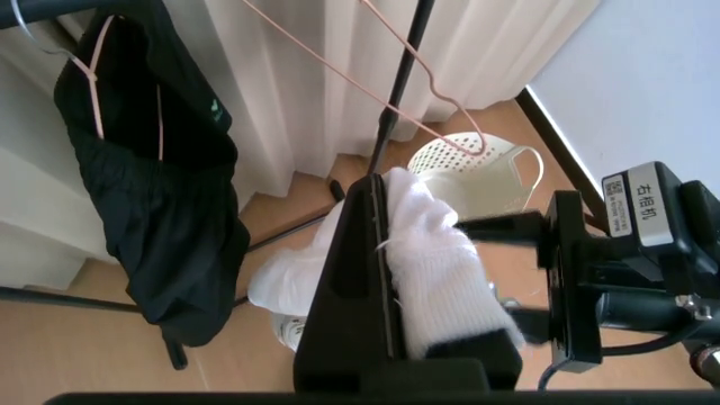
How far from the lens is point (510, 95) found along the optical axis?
1.684 m

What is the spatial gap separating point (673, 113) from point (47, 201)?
1.792 metres

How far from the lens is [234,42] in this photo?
0.694m

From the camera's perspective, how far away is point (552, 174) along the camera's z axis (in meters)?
1.629

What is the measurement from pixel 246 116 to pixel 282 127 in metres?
0.236

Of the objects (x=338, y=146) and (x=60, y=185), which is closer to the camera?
(x=60, y=185)

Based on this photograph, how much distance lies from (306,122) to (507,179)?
0.764m

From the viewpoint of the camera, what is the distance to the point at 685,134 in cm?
115.4

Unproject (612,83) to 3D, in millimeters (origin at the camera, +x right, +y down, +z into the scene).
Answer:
(925, -430, 1297)

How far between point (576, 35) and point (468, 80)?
1.439 ft

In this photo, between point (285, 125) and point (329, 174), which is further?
point (329, 174)

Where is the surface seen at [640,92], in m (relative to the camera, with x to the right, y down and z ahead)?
(0.970, -0.377, 1.226)

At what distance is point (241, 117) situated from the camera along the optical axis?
2.889 ft

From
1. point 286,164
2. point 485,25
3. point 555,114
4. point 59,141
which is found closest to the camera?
point 59,141

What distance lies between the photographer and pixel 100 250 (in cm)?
121.0

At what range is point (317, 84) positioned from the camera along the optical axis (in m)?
0.931

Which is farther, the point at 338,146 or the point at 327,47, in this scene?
the point at 338,146

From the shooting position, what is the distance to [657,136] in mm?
1229

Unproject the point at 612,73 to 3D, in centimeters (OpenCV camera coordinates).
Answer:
(91.7, -46.2, 128.5)

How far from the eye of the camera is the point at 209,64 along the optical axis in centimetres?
70.1

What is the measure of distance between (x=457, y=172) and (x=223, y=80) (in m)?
1.057

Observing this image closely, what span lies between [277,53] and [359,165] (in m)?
0.785

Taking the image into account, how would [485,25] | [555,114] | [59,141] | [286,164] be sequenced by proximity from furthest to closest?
[555,114] → [286,164] → [485,25] → [59,141]
